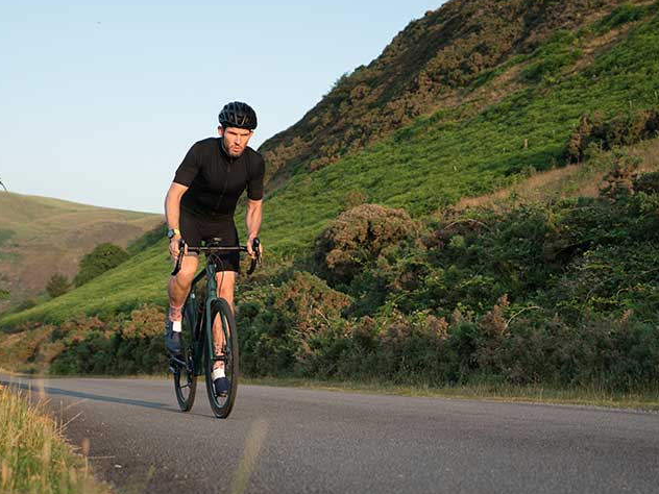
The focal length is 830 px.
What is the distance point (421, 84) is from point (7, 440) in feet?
198

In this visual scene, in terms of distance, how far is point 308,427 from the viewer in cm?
612

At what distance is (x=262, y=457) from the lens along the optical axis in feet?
15.0

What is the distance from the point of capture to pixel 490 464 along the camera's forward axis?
4.28 metres

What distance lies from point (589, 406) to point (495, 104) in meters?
42.0

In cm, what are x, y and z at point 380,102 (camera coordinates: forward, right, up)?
(7022, 430, 1220)

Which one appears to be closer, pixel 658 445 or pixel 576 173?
pixel 658 445

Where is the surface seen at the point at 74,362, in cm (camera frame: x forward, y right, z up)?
(3366, -1024, -464)

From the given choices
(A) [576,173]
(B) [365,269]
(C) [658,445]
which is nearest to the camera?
(C) [658,445]

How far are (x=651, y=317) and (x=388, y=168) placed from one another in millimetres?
36956

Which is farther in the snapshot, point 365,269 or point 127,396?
point 365,269

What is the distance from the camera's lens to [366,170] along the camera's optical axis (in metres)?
51.5

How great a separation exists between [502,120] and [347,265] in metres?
25.0

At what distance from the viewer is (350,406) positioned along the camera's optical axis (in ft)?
27.4

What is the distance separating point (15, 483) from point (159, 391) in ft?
29.7

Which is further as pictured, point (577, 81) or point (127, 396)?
point (577, 81)

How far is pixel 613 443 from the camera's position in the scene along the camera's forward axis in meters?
5.09

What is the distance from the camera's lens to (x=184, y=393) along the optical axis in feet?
26.9

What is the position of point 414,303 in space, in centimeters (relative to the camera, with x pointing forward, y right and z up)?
(1743, 180, -120)

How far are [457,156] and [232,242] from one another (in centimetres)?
3544

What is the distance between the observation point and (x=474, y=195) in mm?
31783

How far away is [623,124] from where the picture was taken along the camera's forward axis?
28.8 meters

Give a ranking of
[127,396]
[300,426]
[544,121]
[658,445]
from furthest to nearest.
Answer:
[544,121], [127,396], [300,426], [658,445]
